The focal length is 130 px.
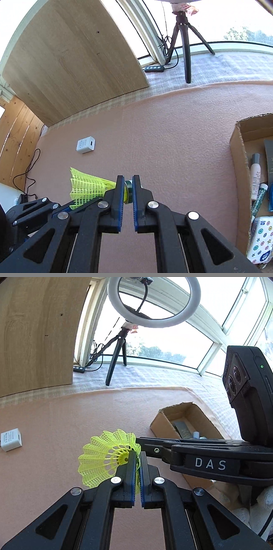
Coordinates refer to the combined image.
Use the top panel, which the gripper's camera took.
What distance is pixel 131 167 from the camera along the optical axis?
9.97 inches

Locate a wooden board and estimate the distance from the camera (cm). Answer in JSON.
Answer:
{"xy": [72, 59], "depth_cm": 30.0}

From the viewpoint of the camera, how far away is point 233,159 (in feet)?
0.558

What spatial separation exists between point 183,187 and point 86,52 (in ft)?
1.284

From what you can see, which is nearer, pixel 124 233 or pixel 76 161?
pixel 124 233

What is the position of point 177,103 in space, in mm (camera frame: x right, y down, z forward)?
(95, -77, 280)

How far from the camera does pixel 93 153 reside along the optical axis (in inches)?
12.56

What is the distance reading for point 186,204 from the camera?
0.175m

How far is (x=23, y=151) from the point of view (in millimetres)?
475

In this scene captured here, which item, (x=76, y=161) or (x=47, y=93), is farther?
(x=47, y=93)

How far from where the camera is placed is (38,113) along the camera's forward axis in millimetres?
492

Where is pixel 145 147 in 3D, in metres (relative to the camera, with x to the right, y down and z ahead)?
(0.018, 0.023, 0.261)

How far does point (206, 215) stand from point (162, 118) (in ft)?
0.685

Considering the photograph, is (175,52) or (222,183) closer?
(222,183)

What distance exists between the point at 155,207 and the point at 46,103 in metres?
0.571

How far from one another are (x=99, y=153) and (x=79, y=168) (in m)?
0.075

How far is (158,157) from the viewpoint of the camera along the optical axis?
0.238 meters

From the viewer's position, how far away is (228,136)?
19.6 cm
